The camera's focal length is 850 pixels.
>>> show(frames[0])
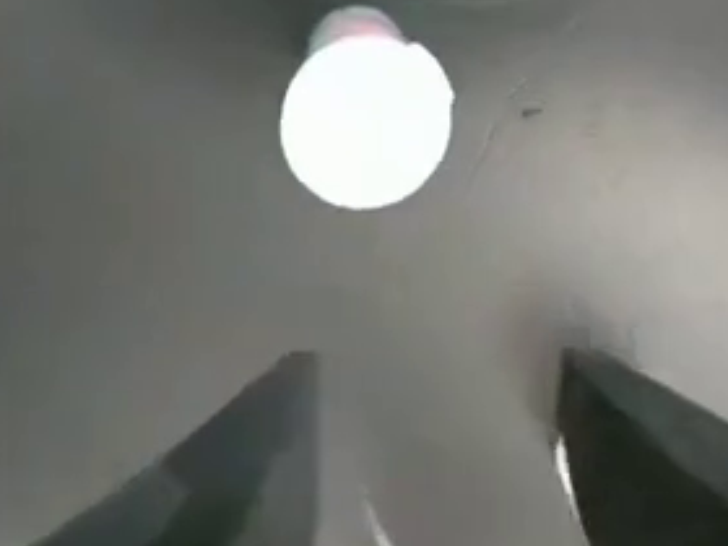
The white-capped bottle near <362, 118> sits 0.127m from the camera.
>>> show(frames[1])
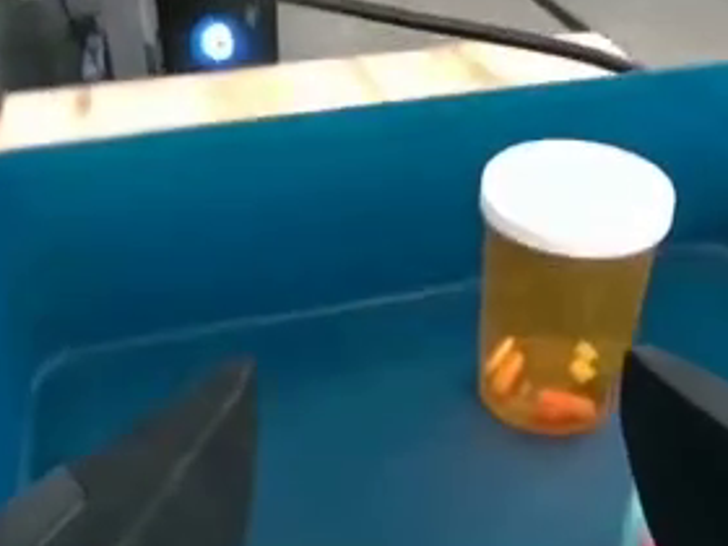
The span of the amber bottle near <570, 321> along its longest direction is 0.077m.
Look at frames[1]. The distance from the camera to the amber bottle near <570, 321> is 0.204m.
